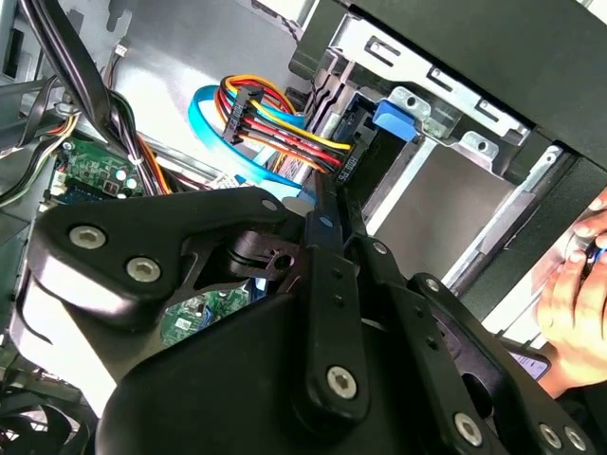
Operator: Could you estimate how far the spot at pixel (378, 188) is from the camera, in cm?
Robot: I'd say 16 cm.
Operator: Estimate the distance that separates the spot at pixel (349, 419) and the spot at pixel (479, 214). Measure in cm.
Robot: Roughly 15 cm.
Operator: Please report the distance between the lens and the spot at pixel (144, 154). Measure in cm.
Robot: 23 cm or so.
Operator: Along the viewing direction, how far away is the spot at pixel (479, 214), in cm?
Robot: 18 cm, roughly.
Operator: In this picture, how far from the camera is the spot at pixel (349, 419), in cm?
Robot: I'd estimate 6 cm.
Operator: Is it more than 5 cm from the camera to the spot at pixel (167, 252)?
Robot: Yes.
